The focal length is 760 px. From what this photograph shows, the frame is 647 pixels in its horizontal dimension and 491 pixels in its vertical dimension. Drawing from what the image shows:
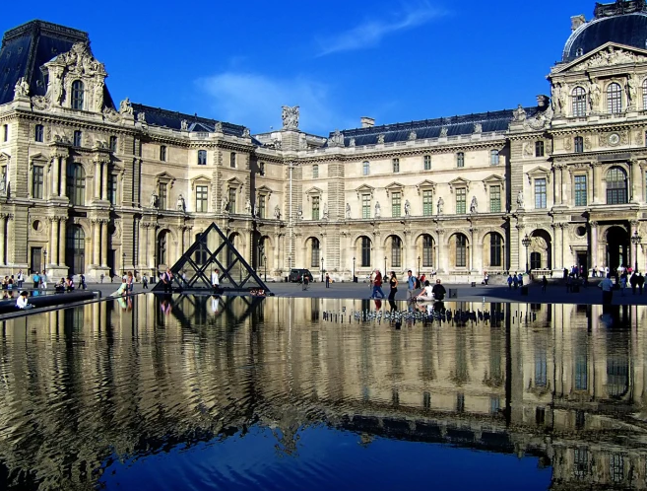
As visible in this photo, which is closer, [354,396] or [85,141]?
[354,396]

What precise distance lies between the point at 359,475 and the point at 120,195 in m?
60.9

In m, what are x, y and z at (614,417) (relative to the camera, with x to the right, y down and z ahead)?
(4.13, 2.44, 10.82)

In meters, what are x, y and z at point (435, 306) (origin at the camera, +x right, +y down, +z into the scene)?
(5.37, 2.89, 36.41)

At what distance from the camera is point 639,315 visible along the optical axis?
29446 mm

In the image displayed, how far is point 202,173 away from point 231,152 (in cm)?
368

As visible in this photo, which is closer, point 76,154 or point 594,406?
point 594,406

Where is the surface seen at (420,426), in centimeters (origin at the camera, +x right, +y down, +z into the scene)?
(132, 244, 1033)

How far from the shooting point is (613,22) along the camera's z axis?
209 ft

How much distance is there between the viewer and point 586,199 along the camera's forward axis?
63.0 meters

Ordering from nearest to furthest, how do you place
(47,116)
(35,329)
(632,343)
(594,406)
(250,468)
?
(250,468) < (594,406) < (632,343) < (35,329) < (47,116)

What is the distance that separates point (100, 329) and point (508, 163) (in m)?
53.8

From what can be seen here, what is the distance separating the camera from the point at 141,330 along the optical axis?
23.2 metres

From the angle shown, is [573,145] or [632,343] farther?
[573,145]

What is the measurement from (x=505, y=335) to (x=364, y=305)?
15700mm

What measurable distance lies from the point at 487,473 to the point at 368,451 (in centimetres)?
153

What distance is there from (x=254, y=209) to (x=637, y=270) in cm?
3710

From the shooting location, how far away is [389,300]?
129 feet

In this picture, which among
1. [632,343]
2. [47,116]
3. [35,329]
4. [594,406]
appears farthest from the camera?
[47,116]

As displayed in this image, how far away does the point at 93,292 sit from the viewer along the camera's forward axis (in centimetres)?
4462

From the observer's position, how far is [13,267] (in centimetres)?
5759

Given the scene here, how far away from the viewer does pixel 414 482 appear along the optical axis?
7975 millimetres

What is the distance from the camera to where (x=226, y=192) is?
7382 centimetres
